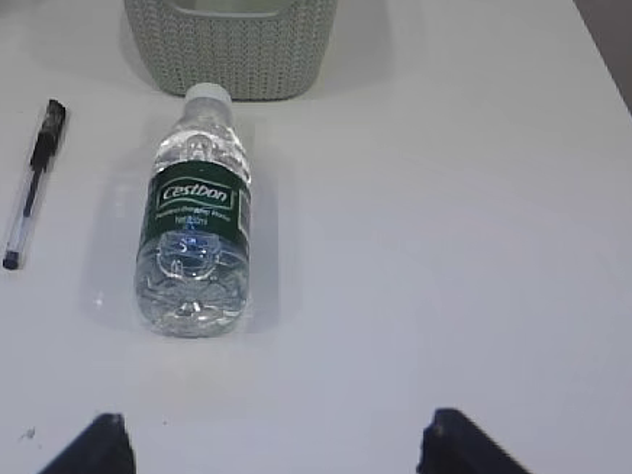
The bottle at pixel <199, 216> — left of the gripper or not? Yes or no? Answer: Yes
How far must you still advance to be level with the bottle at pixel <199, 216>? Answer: 25.4 cm
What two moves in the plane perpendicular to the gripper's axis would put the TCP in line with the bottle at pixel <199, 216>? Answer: Left 3.5 cm, then down 4.9 cm
